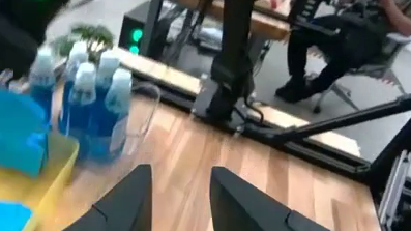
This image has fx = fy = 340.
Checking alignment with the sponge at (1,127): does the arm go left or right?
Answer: left
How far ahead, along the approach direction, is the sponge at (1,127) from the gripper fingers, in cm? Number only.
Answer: 34.8
